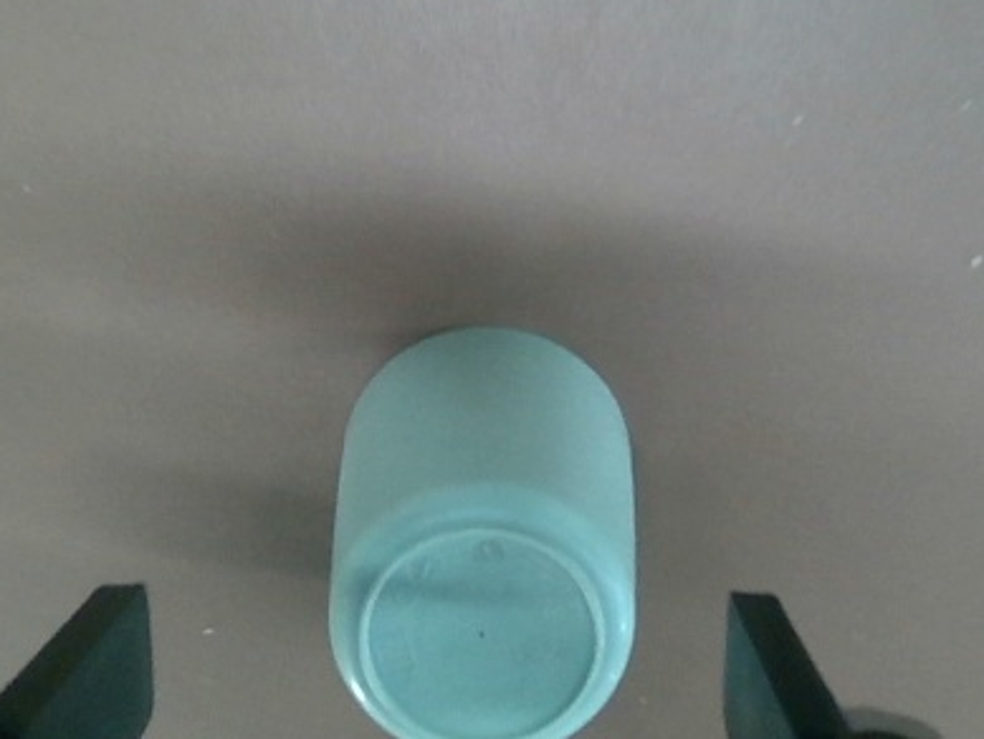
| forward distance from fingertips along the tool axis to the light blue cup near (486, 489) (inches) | 0.6 |
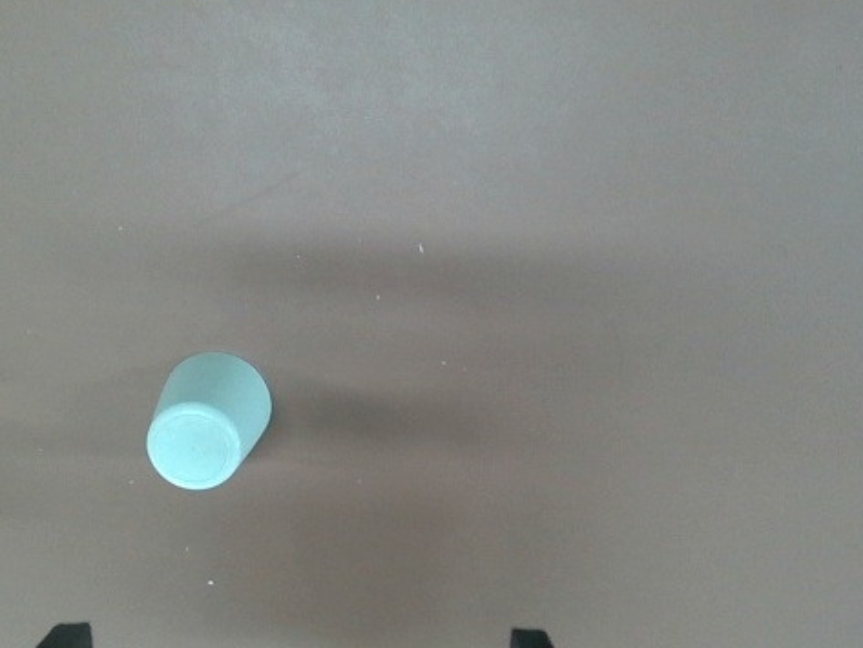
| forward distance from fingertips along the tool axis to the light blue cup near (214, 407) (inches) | 10.2 |
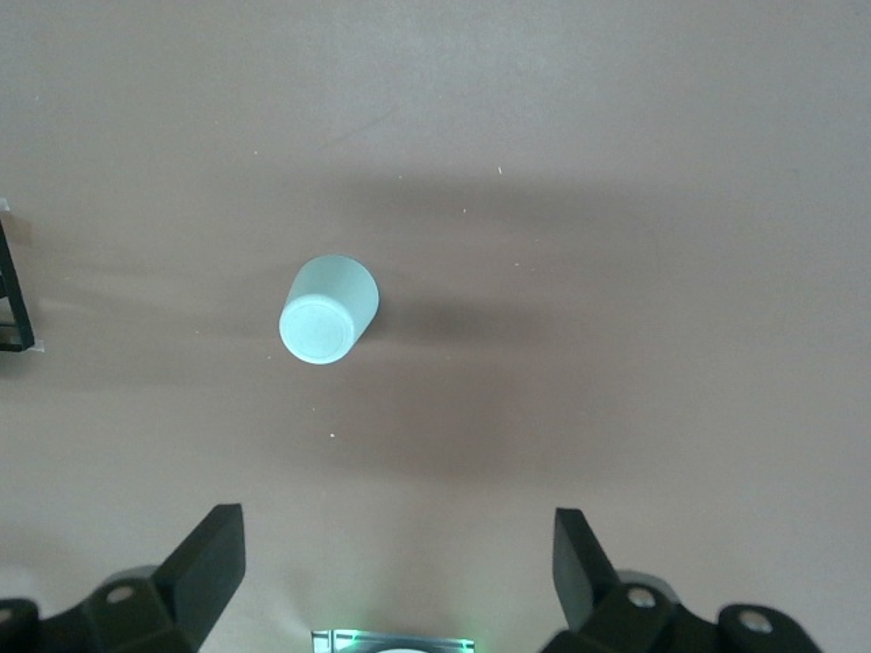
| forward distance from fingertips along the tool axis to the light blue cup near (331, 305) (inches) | 9.0 |
